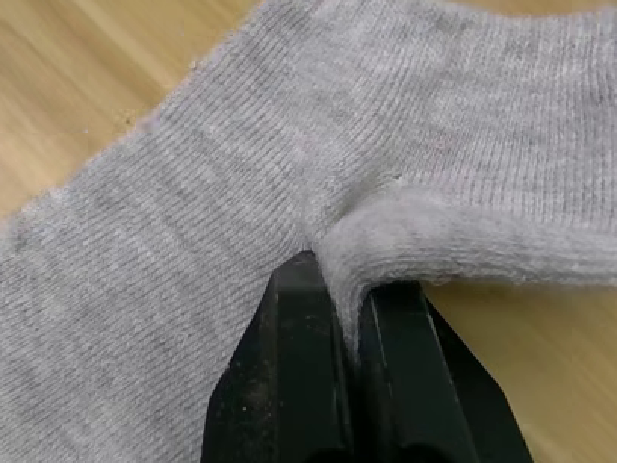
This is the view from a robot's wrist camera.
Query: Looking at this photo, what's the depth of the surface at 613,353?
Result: I'd estimate 11.8 cm.
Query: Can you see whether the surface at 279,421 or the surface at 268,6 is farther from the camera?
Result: It would be the surface at 268,6.
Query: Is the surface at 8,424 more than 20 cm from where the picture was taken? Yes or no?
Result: no
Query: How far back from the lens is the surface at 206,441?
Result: Roughly 6.4 cm from the viewpoint.
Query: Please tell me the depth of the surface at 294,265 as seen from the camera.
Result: The surface at 294,265 sits about 8.3 cm away.
